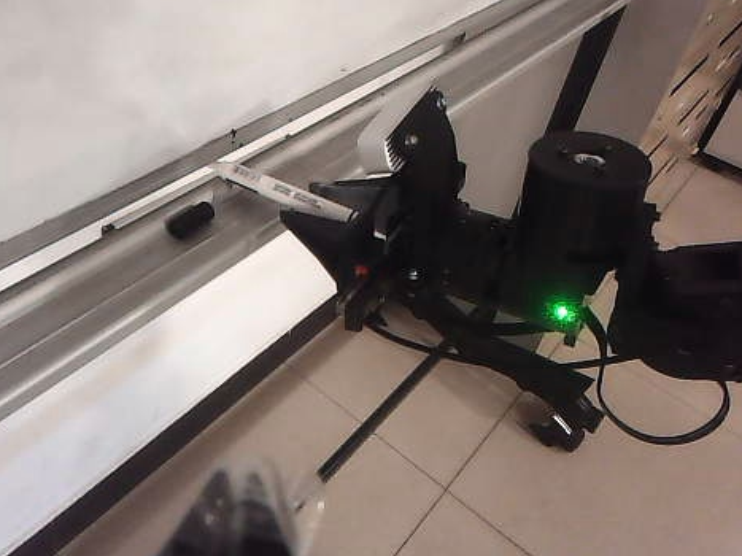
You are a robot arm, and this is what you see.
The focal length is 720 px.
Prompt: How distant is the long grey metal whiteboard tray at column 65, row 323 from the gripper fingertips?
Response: 14 inches.

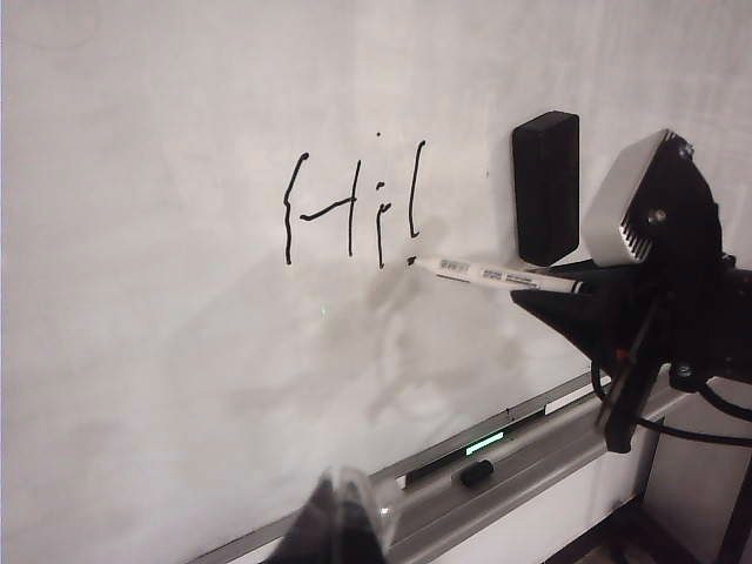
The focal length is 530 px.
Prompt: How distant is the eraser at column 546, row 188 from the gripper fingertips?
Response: 15 inches.

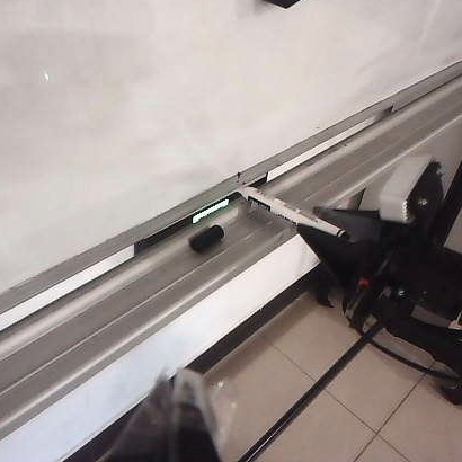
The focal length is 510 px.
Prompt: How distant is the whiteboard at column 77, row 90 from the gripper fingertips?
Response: 10 inches.

